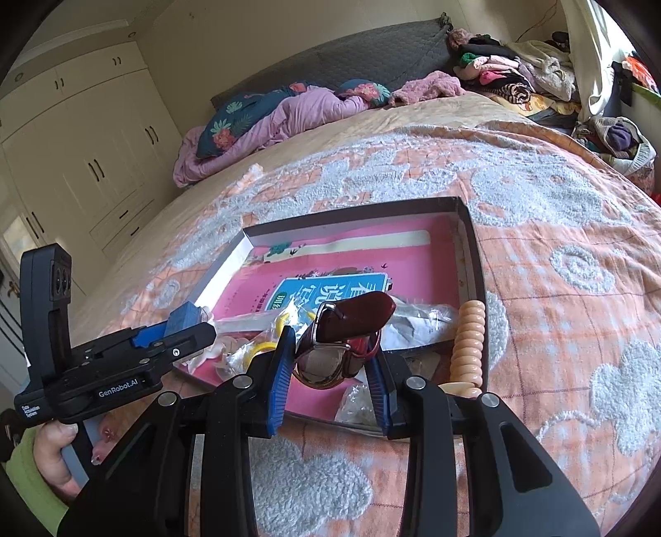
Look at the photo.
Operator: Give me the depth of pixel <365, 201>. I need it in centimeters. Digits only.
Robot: 37.6
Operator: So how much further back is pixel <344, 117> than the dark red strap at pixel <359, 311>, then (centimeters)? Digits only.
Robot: 114.4
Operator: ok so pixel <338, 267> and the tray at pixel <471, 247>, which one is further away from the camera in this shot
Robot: pixel <338, 267>
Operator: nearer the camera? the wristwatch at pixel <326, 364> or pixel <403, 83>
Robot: wristwatch at pixel <326, 364>
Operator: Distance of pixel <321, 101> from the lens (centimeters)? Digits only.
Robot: 120.6
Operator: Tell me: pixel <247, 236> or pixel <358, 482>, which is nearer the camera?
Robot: pixel <358, 482>
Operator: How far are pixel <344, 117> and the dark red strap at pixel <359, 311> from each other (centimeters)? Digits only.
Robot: 144.0
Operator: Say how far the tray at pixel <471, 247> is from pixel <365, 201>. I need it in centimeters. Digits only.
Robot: 21.6
